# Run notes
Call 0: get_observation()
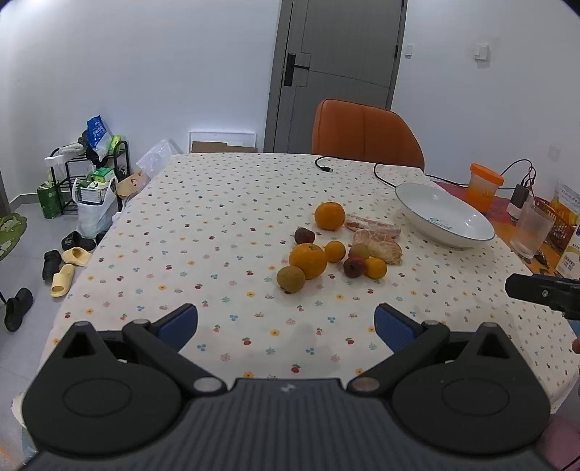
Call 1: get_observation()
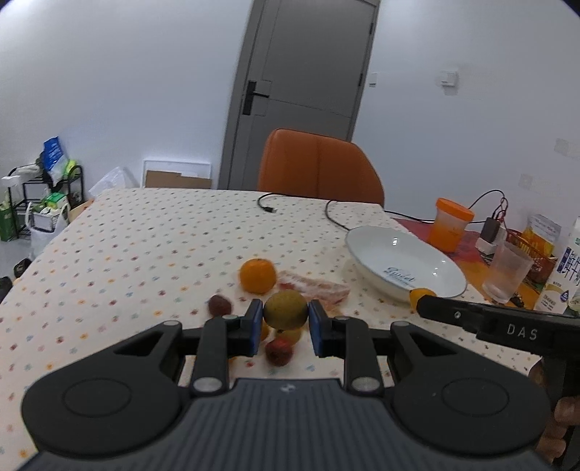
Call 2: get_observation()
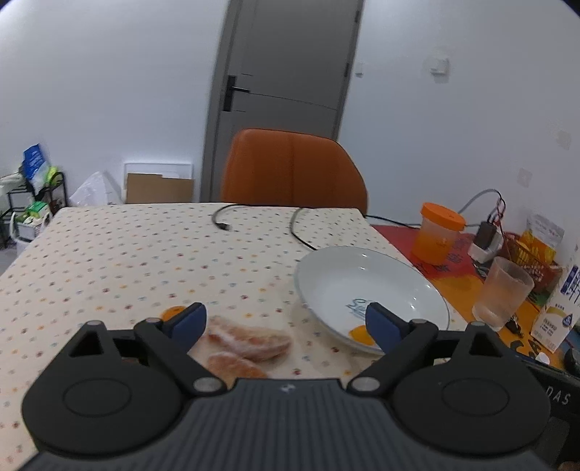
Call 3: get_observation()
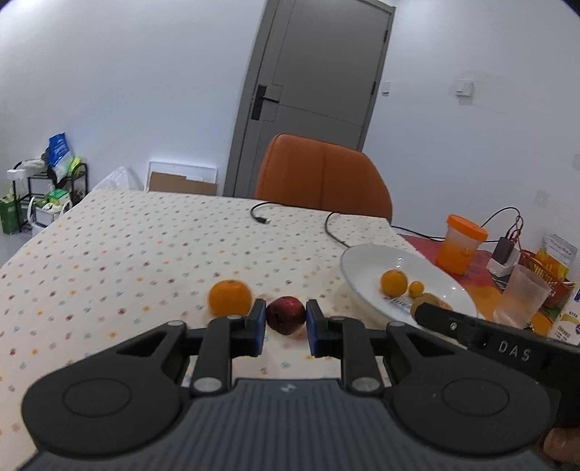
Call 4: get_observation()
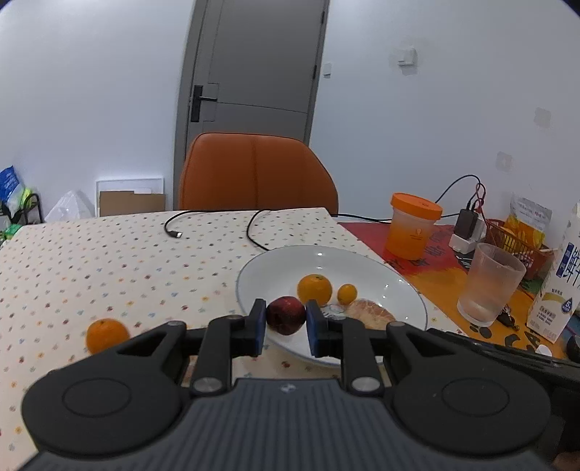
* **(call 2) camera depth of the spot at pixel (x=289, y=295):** 0.342 metres
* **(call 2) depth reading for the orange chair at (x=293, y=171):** 0.784 metres
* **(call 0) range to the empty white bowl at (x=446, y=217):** 0.470 metres
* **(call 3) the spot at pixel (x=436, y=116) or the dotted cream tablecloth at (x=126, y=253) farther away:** The spot at pixel (x=436, y=116)
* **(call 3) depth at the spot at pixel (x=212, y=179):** 1.668 metres
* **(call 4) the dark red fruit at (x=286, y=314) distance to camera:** 0.133 metres
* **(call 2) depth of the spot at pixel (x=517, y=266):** 0.336 metres
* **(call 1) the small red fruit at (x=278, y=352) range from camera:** 0.211 metres
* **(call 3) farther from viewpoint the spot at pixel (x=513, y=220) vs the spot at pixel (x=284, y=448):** The spot at pixel (x=513, y=220)
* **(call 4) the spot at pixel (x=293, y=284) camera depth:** 0.328 metres
